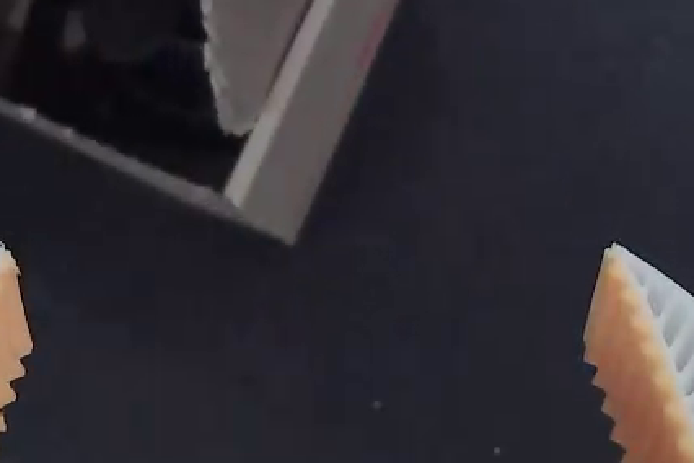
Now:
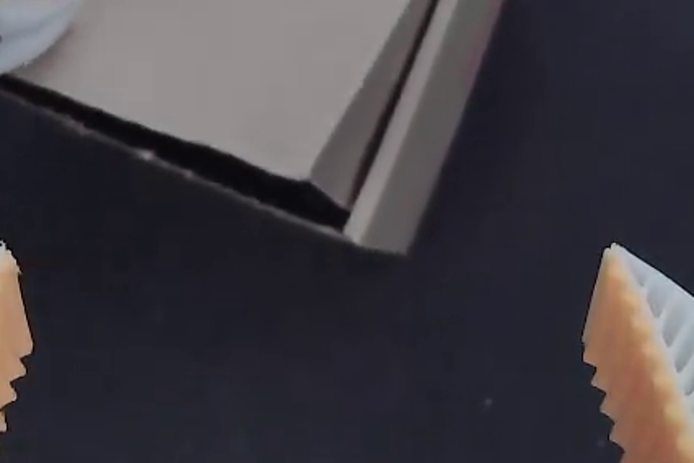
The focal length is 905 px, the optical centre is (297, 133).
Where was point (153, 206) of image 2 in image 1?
[37, 187]
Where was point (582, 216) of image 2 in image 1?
[480, 206]
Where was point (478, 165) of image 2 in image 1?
[371, 152]
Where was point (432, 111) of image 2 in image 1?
[323, 80]
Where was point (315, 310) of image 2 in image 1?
[196, 298]
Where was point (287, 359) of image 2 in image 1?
[166, 349]
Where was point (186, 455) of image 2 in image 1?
[60, 448]
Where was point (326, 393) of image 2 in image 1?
[206, 386]
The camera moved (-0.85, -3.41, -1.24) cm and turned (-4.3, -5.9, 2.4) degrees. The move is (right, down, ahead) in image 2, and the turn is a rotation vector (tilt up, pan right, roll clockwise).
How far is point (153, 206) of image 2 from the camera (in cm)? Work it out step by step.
Same point in image 1: (37, 187)
Lens distortion: too large to triangulate
Depth ≈ 39.8 cm
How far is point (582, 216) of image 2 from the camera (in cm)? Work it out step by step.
Same point in image 1: (480, 206)
Lens distortion: too large to triangulate
Depth ≈ 34.4 cm
